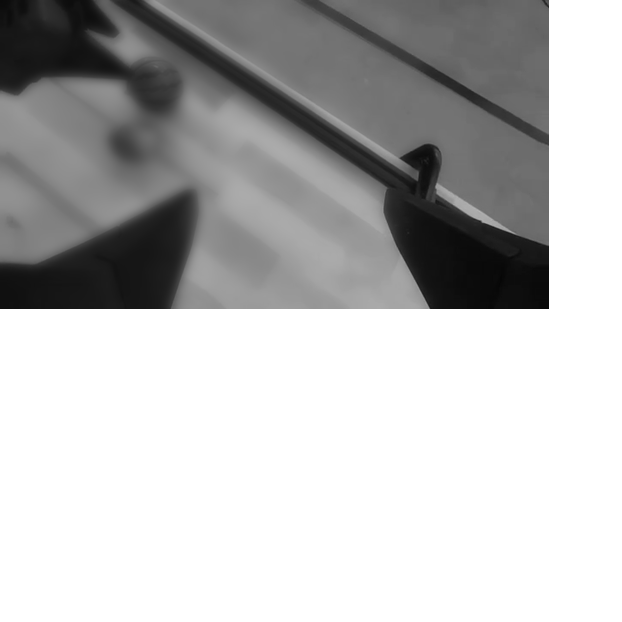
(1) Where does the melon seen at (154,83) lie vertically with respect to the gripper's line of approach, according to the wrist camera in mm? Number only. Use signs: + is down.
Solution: -20
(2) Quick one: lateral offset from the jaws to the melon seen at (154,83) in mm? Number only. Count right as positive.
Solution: -141
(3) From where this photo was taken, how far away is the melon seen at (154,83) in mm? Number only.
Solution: 305
